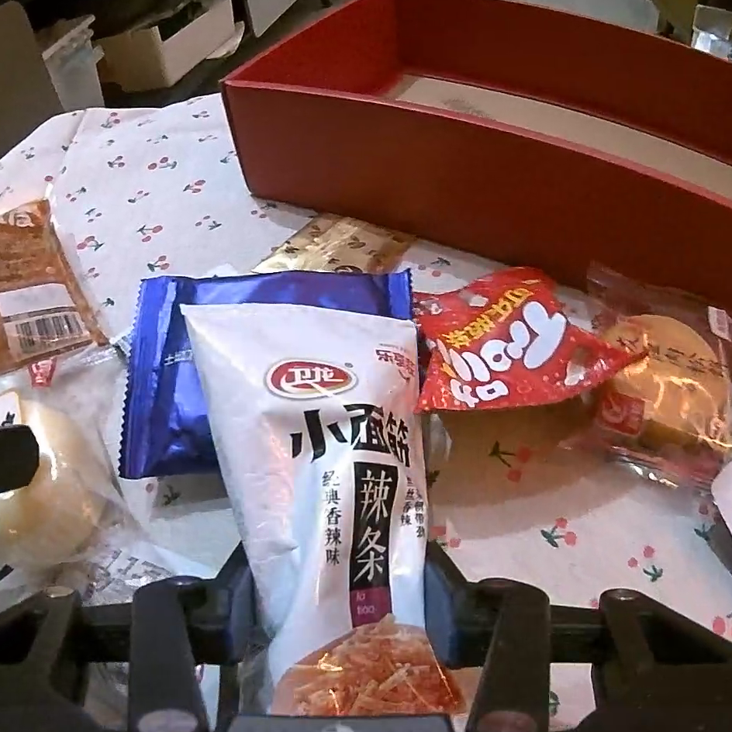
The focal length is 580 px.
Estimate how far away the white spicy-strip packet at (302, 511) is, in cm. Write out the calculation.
Actual span ≈ 4.3 cm
Endpoints: (236, 520), (424, 496)
Apparent span = √((424 − 236)² + (520 − 496)²) = 190 px
Distance = focal length × actual span ÷ apparent span = 580 × 4.3 ÷ 190 = 13.1 cm
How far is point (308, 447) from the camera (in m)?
0.126
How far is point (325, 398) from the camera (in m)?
0.129
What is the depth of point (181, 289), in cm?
20.1
